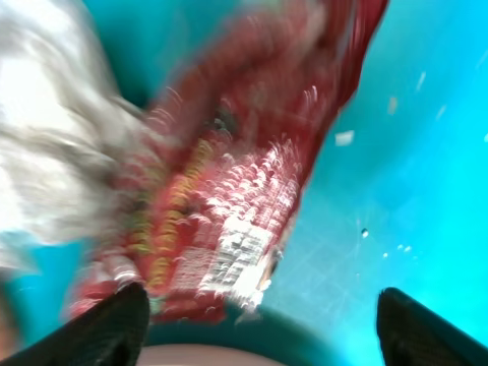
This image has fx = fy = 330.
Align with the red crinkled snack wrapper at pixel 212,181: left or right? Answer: Left
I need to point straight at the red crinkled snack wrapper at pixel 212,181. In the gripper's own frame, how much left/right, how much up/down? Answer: Left: 0.013 m / up: 0.034 m
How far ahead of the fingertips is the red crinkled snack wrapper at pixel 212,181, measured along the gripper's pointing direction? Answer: 0.009 m
